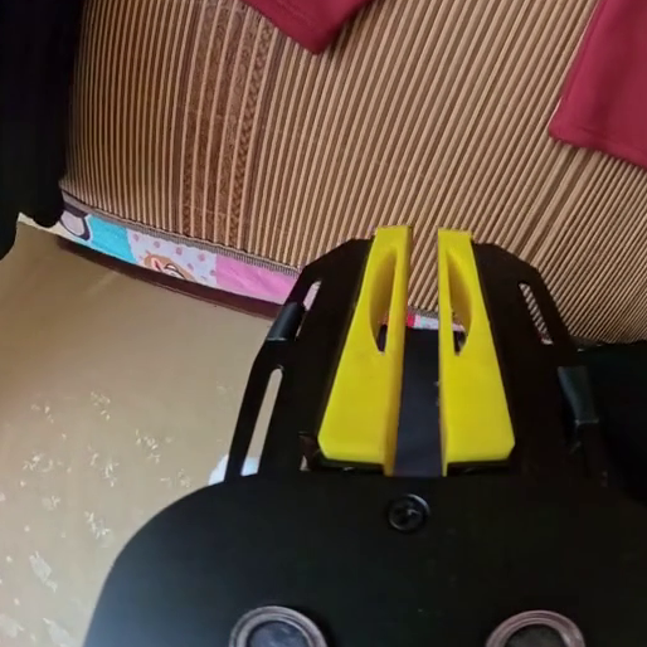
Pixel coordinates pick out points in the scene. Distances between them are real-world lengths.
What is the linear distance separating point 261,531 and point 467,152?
25.9 centimetres

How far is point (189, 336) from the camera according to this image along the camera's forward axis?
1.098 m

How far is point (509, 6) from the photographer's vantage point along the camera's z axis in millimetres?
141

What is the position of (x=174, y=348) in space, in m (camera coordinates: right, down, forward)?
(-0.451, 0.087, 1.060)

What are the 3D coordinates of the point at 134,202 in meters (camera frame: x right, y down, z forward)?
(-0.190, -0.104, 0.314)

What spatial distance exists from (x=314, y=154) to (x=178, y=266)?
19.7 cm

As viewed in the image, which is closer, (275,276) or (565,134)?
(565,134)

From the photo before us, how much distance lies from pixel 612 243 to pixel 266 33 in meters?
0.357

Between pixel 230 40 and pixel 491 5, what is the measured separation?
7.27 inches

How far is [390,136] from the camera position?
0.755 feet

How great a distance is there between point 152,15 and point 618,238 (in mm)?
456

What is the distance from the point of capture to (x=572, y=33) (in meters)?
0.140

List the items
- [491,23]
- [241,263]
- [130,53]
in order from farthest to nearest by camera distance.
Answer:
[241,263], [130,53], [491,23]

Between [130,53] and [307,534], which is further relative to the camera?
[130,53]

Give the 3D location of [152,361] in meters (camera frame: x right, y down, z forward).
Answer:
(-0.499, 0.128, 1.010)

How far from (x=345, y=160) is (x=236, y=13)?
0.138 meters

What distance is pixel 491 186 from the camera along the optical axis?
240 mm

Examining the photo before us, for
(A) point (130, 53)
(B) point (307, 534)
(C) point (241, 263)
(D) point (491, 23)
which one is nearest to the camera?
(B) point (307, 534)

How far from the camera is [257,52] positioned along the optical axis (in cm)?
20.2

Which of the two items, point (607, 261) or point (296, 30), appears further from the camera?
point (607, 261)

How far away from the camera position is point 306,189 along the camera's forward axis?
274 mm

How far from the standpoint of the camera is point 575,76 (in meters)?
0.153

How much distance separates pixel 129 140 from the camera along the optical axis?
0.270 meters
